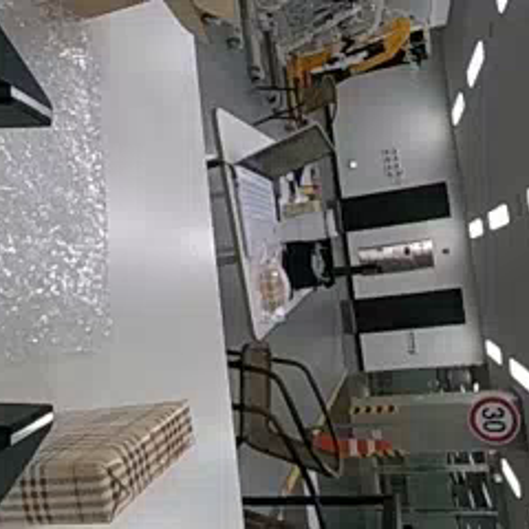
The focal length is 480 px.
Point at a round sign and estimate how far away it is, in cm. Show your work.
Location: (494, 419)
Edges: (470, 419), (521, 419)
Span in pixels = 521 − 470 = 51 px
Real span ≈ 45.3 cm
Depth = focal length × real span / span in pixels = 480 × 45.3 / 51 = 426.4 cm
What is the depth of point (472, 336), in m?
9.824
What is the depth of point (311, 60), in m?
6.379
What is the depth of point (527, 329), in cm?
640.3
